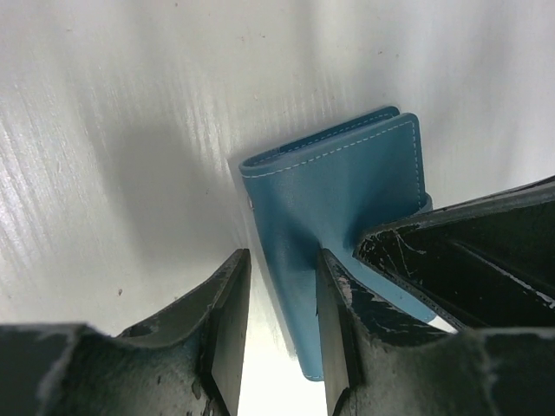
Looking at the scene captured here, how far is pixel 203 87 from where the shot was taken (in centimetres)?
13.0

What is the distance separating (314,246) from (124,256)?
70 millimetres

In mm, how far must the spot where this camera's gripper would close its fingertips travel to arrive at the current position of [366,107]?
72

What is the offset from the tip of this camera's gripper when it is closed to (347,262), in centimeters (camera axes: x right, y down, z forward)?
(2.7, 0.3, 0.5)

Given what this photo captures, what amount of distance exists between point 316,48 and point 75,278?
0.120m

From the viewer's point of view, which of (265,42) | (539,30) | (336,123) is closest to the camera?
(265,42)

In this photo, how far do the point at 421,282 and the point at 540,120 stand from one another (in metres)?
0.144

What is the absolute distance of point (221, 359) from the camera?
82mm

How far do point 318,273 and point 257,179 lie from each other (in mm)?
39

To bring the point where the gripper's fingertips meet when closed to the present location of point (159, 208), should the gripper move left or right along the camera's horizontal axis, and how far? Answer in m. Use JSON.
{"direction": "left", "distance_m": 0.044}

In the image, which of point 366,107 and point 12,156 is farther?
point 366,107

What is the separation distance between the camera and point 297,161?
5.31 inches

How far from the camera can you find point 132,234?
0.133m

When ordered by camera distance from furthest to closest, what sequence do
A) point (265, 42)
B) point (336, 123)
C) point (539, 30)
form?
point (539, 30) → point (336, 123) → point (265, 42)

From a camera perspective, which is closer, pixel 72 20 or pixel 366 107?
pixel 72 20

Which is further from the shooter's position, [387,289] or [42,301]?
[387,289]

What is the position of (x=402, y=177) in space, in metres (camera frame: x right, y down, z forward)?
(0.053, -0.013, 0.156)

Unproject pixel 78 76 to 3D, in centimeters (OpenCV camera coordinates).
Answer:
(-6.0, -4.0, 11.4)

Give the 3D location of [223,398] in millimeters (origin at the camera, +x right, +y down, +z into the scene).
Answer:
(-12, 42, 83)

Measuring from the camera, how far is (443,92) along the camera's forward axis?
173 millimetres

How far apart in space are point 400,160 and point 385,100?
2.8cm

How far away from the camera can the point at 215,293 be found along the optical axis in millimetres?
96

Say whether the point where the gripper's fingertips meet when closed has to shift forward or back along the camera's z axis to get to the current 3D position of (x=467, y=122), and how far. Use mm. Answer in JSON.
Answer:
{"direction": "forward", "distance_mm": 36}

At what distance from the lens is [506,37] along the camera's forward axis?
18.0cm

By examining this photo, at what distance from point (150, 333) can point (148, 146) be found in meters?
0.075

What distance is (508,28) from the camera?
0.587ft

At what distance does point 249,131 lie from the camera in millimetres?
141
